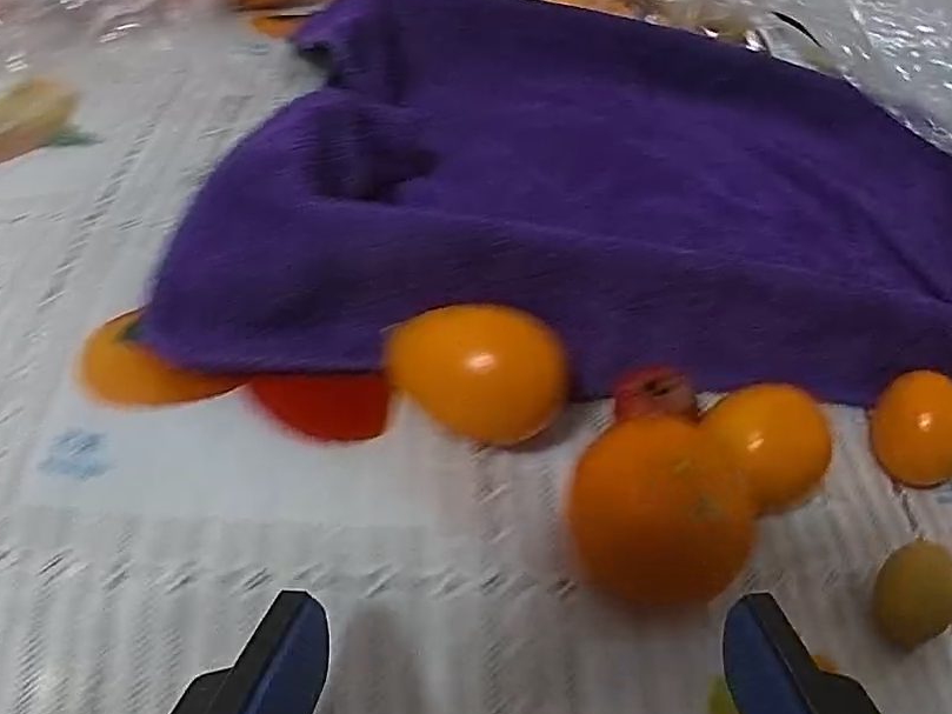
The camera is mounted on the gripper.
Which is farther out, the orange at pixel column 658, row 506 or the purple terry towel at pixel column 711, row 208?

the purple terry towel

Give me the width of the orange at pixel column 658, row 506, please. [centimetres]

3.9 centimetres

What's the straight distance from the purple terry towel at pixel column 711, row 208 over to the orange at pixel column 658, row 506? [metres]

0.169 metres

